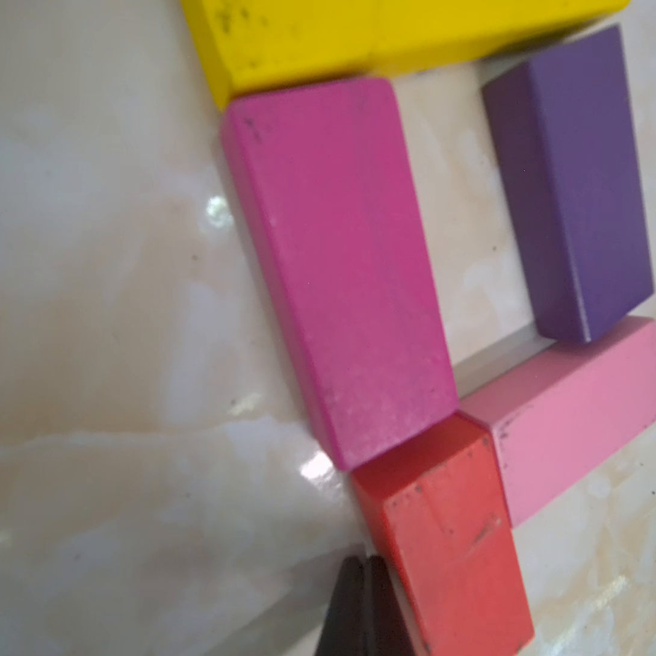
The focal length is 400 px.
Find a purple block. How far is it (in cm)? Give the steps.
Position in the image: (557, 103)
Edges: (548, 49), (612, 326)
Size in pixels = sqrt((612 - 548)**2 + (326 - 49)**2) = 284 px
Physical size ~ 5.9 cm
Depth = focal length * physical size / size in pixels = 400 * 5.9 / 284 = 8.3 cm
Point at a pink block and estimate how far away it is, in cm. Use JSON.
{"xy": [316, 148], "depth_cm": 6.3}
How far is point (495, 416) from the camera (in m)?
0.09
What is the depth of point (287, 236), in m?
0.06
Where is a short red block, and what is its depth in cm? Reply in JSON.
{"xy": [428, 492], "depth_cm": 8.3}
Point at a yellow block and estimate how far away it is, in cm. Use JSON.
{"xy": [268, 43], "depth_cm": 5.7}
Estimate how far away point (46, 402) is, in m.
0.07
